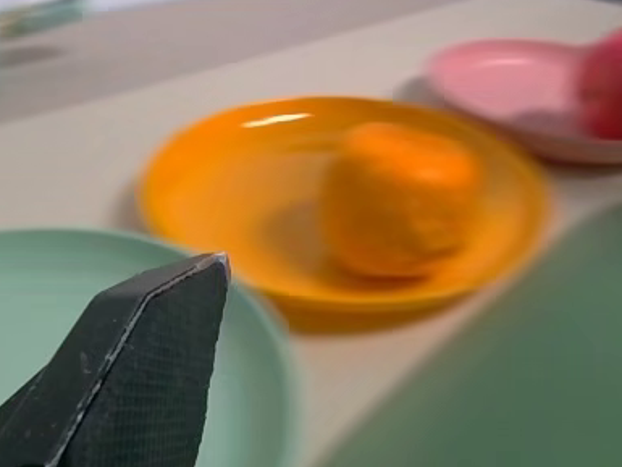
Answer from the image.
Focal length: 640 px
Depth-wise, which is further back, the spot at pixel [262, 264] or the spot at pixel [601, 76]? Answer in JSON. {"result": "spot at pixel [601, 76]"}
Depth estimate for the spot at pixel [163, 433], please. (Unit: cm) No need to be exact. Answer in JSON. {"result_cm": 8}
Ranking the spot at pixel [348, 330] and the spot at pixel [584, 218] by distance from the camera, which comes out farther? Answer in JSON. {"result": "spot at pixel [584, 218]"}
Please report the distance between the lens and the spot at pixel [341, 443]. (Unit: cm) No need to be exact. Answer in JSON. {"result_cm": 20}
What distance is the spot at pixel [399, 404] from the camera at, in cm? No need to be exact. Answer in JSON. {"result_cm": 22}
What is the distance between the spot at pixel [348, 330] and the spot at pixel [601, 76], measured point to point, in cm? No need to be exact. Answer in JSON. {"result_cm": 24}
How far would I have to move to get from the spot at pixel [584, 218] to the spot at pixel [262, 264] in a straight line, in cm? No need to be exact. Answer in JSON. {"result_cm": 17}
